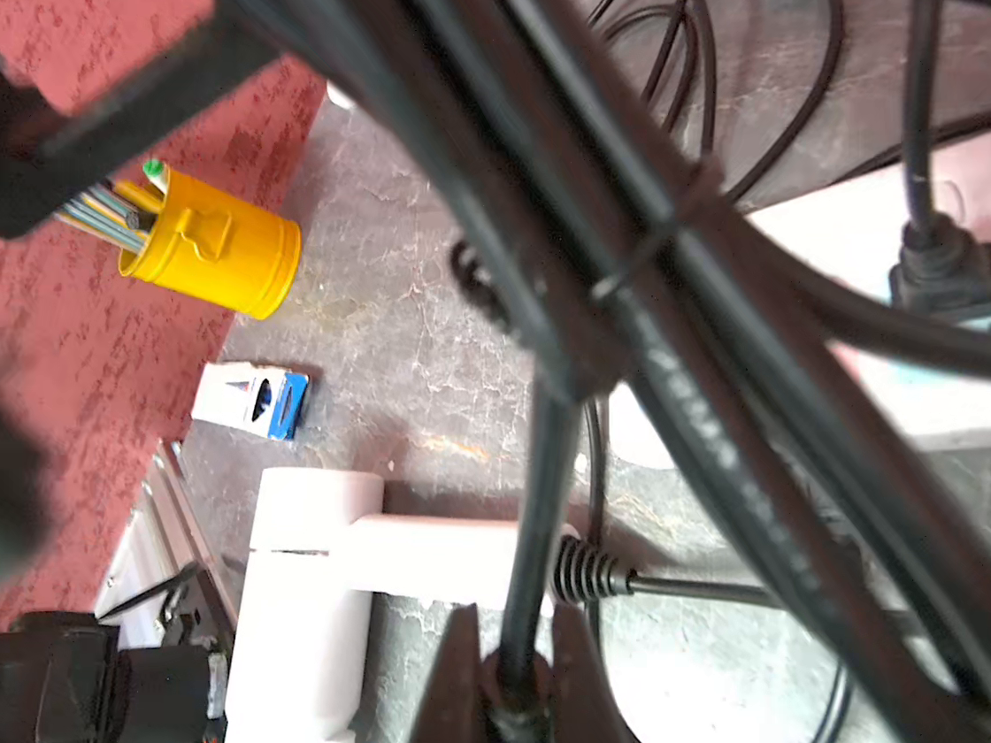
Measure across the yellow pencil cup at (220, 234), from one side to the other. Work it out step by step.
Real size ≈ 8.4 cm
Edges: (195, 296), (236, 199)
Apparent size = √((236 - 195)² + (296 - 199)²) = 105 px
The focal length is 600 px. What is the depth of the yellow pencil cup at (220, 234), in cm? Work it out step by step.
Distance = focal length × real size / apparent size = 600 × 8.4 / 105 = 48.0 cm
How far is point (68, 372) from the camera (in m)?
0.586
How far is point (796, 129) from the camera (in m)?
0.240
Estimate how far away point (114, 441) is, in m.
0.628
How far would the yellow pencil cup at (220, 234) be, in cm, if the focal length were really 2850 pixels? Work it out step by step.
Distance = focal length × real size / apparent size = 2850 × 8.4 / 105 = 228.0 cm
